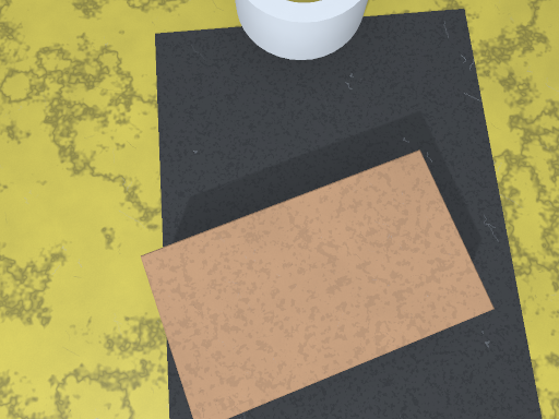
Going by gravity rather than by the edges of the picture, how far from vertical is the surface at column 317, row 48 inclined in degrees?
0°

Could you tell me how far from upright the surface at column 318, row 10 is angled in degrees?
90°

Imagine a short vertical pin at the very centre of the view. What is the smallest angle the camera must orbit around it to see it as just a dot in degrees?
10°

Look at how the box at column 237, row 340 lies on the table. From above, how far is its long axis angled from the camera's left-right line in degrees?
21°

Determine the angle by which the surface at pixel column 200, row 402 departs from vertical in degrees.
90°

